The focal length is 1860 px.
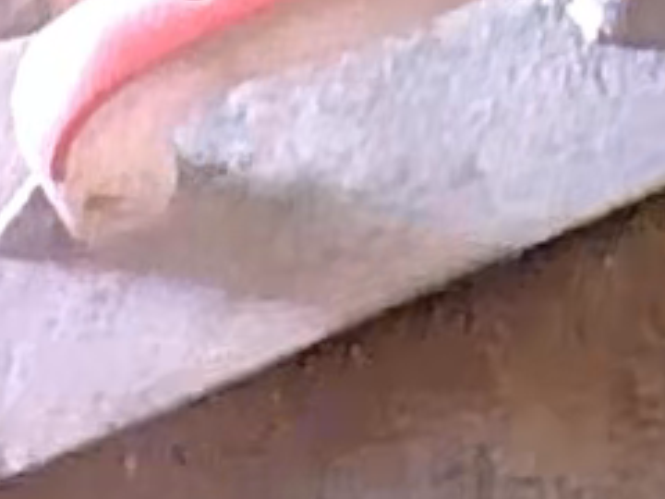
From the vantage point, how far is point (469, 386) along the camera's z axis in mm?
395

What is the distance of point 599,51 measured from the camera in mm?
433

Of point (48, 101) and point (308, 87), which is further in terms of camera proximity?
point (308, 87)

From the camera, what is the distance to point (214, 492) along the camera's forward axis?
1.269ft

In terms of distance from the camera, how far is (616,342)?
0.398 m

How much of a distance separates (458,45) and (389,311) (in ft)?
0.246

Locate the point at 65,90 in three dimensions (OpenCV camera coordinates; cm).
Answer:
(-5.4, -3.2, 37.8)

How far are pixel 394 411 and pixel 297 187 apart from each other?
59 millimetres

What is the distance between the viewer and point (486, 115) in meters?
0.424

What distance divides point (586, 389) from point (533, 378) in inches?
0.45

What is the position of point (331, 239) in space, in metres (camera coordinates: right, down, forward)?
(0.000, -0.002, 0.413)

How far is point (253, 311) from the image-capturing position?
403 mm

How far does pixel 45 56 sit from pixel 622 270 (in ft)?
0.433

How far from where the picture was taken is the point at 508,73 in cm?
43.1

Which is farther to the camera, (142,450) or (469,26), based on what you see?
(469,26)

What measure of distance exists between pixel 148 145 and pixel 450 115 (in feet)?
0.242

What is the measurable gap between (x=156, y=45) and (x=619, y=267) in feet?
0.371

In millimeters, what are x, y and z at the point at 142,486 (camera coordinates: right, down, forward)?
(-39, 49, 388)

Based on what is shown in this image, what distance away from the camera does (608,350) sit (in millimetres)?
397

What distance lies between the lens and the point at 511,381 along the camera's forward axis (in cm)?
39.5
